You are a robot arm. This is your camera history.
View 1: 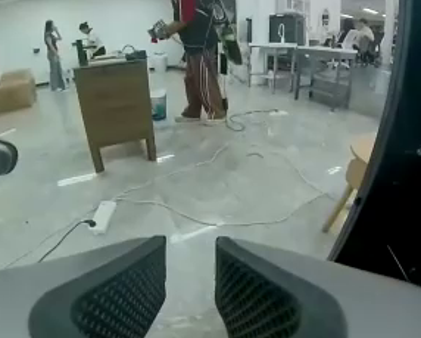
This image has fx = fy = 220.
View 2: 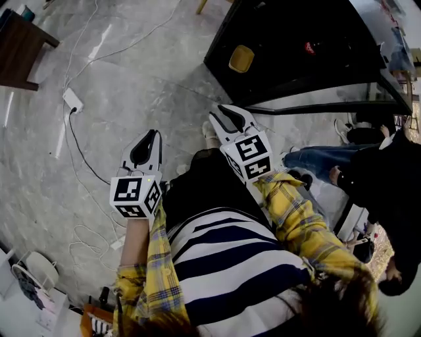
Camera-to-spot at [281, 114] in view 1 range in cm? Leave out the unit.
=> 248
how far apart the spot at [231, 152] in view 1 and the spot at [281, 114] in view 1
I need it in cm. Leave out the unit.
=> 111
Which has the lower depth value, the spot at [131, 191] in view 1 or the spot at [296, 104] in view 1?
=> spot at [131, 191] in view 1
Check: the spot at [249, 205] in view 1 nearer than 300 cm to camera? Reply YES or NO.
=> YES
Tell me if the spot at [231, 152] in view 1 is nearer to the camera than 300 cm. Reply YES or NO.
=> YES
